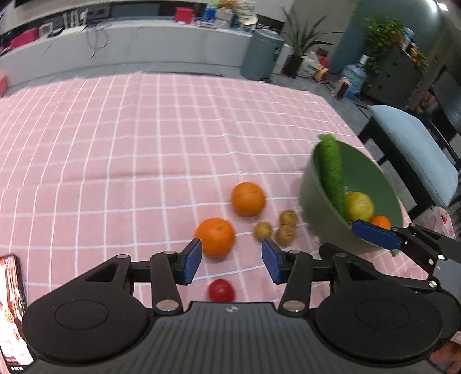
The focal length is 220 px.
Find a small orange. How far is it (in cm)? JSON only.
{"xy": [216, 234], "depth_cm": 22.4}
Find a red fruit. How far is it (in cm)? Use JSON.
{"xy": [221, 291], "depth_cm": 20.2}
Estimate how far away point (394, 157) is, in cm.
59.5
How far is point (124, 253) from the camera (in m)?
0.215
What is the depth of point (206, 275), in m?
0.229
